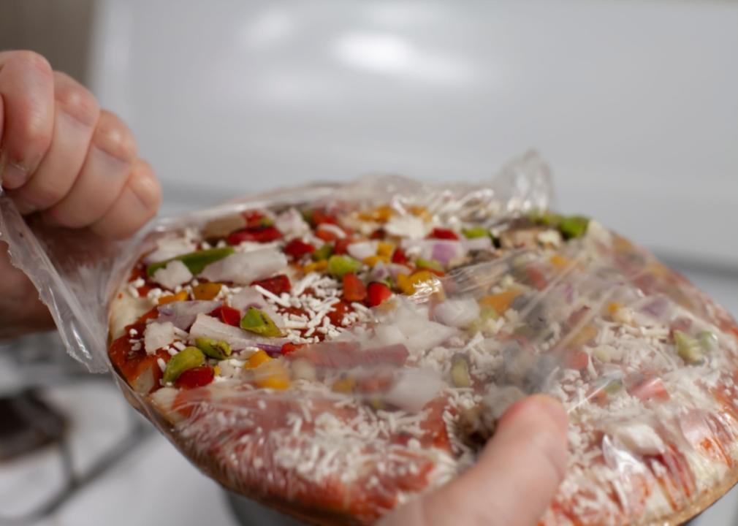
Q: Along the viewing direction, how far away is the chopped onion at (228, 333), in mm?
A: Approximately 332 mm
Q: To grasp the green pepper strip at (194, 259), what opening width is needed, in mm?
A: Approximately 8 mm
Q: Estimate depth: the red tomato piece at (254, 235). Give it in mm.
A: Approximately 391 mm
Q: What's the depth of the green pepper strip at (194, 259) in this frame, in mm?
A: Approximately 371 mm
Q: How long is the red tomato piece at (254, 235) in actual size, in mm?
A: Approximately 19 mm
